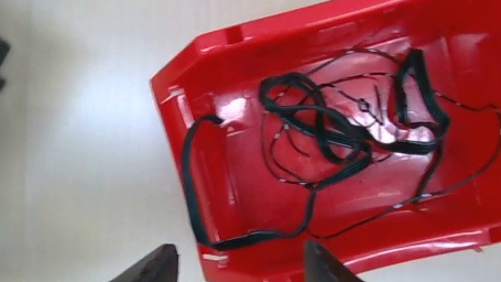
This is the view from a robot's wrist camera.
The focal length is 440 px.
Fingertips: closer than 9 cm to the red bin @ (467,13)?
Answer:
no
